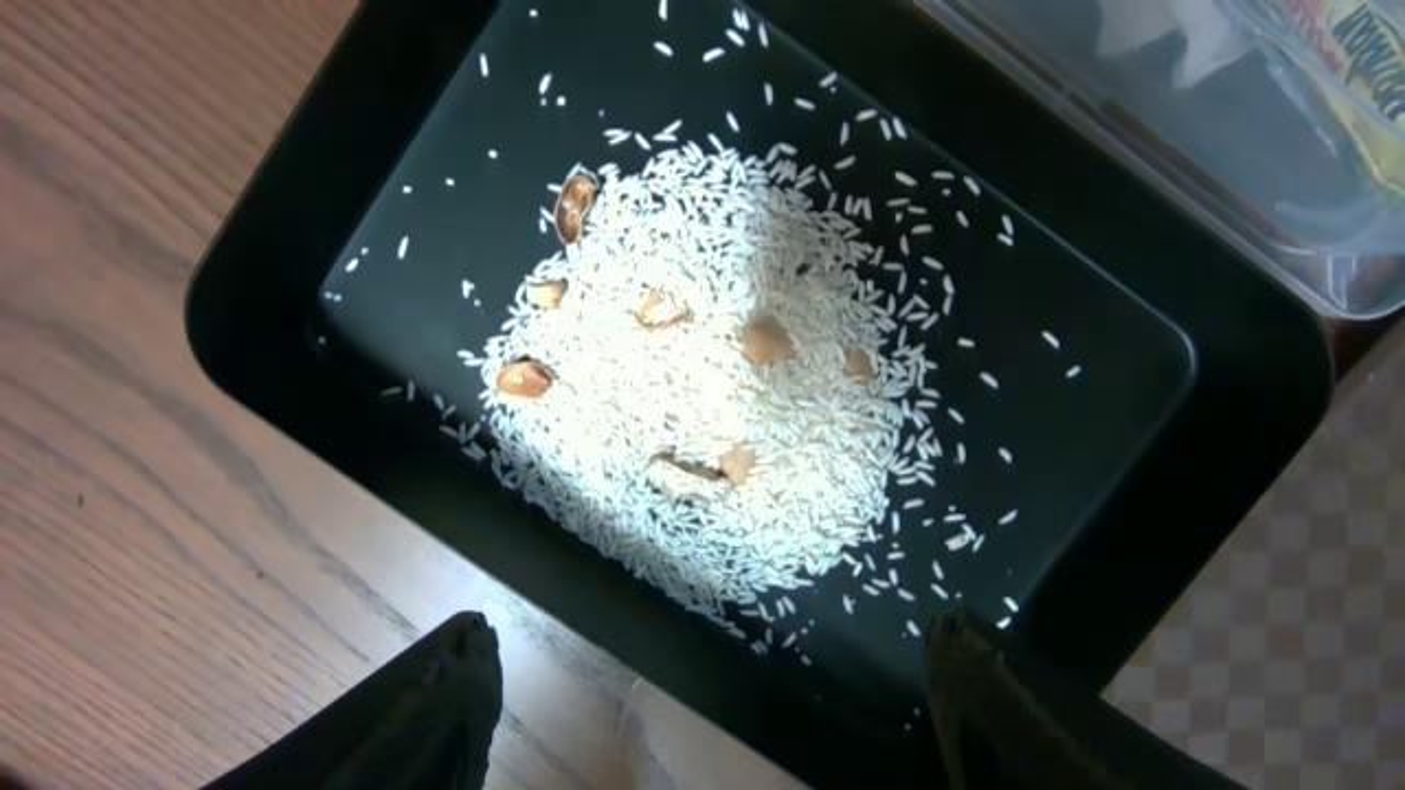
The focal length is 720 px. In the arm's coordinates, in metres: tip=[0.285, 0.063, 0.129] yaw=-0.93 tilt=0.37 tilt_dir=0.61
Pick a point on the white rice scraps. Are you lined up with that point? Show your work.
White rice scraps: at (725, 418)
Spot straight below the gripper: (701, 465)
Error right in the picture ≈ 0.008 m
Error up in the picture ≈ 0.015 m
Picture right, in the arm's axes = (cos(yaw), sin(yaw)) = (cos(-0.93), sin(-0.93)) = (0.598, -0.802)
Picture up, in the arm's axes = (-sin(yaw), cos(yaw)) = (0.802, 0.598)
Move = error right · picture right + error up · picture up = 0.008 · (0.598, -0.802) + 0.015 · (0.802, 0.598) = (0.017, 0.003) m
Goal = tip + move = (0.285, 0.063) + (0.017, 0.003) = (0.302, 0.066) m
Distance to move = √(0.017² + 0.003²) = 0.017 m
Lined up (within 0.02 m)? 0.017 < 0.02, so yes
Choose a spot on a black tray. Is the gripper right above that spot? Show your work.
Black tray: at (1188, 459)
Spot straight below the gripper: (701, 465)
Error right in the picture ≈ 0.152 m
Error up in the picture ≈ 0.004 m
Picture right, in the arm's axes = (cos(yaw), sin(yaw)) = (cos(-0.93), sin(-0.93)) = (0.598, -0.802)
Picture up, in the arm's axes = (-sin(yaw), cos(yaw)) = (0.802, 0.598)
Move = error right · picture right + error up · picture up = 0.152 · (0.598, -0.802) + 0.004 · (0.802, 0.598) = (0.094, -0.120) m
Goal = tip + move = (0.285, 0.063) + (0.094, -0.120) = (0.379, -0.057) m
Distance to move = √(0.094² + (-0.120)²) = 0.152 m
Lined up (within 0.02 m)? 0.152 ≥ 0.02, so no
